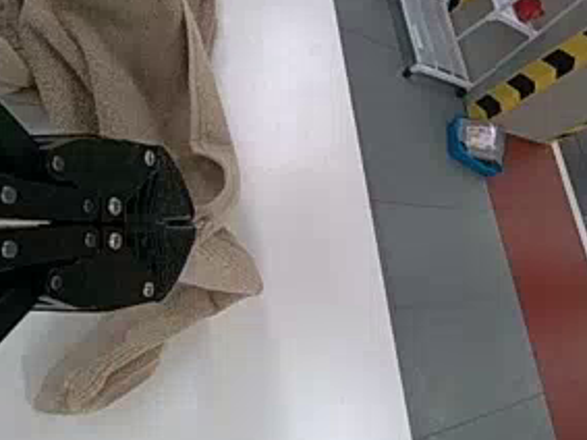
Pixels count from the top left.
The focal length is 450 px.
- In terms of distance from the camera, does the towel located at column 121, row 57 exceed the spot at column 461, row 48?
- No
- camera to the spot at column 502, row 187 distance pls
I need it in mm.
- Approximately 2181 mm
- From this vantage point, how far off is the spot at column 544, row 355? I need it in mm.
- Approximately 1906 mm
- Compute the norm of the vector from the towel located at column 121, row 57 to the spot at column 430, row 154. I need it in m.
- Approximately 1.770 m
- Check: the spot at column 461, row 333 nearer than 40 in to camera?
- No
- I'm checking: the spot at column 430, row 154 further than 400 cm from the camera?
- No
